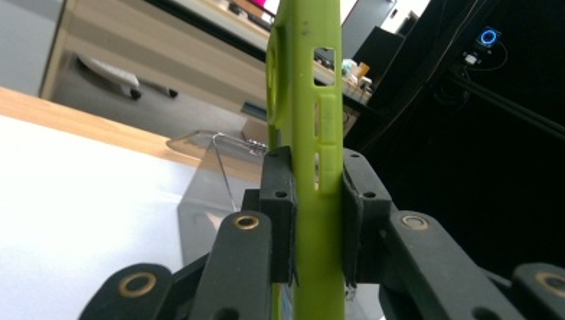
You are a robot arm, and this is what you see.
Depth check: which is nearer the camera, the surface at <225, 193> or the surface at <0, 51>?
the surface at <225, 193>
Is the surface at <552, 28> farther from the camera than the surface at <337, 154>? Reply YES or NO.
YES
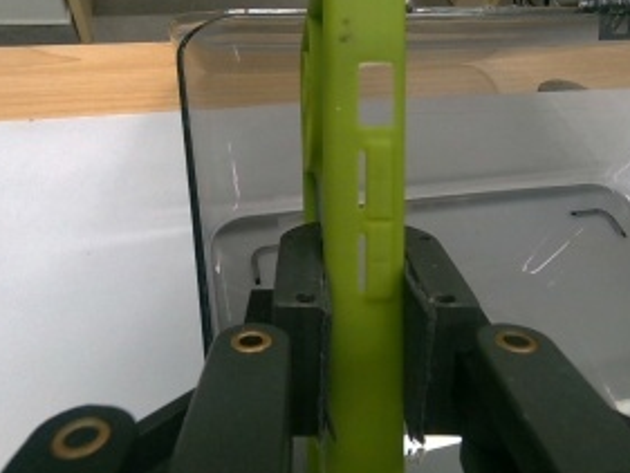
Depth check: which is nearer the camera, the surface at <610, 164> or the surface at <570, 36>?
the surface at <570, 36>
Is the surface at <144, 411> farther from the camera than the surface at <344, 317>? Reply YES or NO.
YES
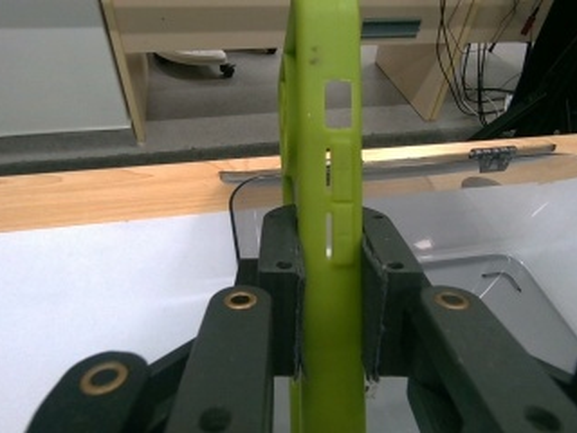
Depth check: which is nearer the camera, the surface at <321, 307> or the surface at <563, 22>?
the surface at <321, 307>
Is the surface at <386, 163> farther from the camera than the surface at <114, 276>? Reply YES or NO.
NO
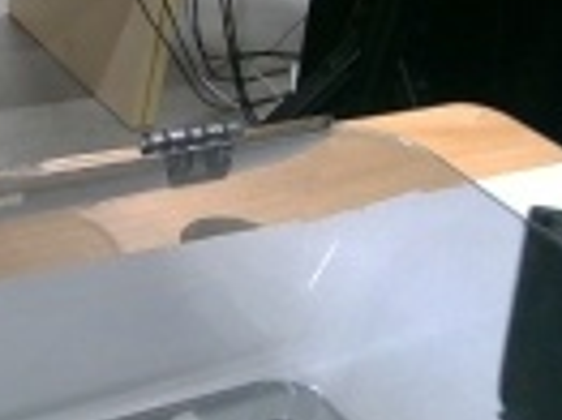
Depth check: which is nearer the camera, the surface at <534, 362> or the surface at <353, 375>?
the surface at <534, 362>
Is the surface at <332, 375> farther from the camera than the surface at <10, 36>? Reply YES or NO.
NO
